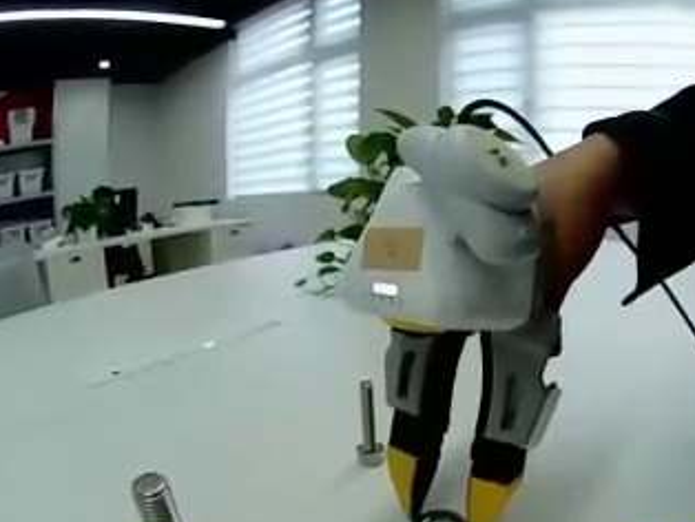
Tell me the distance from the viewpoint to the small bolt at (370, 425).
Close to 0.302 m.
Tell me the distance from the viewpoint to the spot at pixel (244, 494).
Close to 0.272 m.
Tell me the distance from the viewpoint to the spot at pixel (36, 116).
Close to 4.384 m.
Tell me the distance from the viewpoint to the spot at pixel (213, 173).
Close to 4.661 m.
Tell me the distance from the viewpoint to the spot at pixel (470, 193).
Close to 0.141 m.
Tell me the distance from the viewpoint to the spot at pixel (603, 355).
Close to 0.485 m.
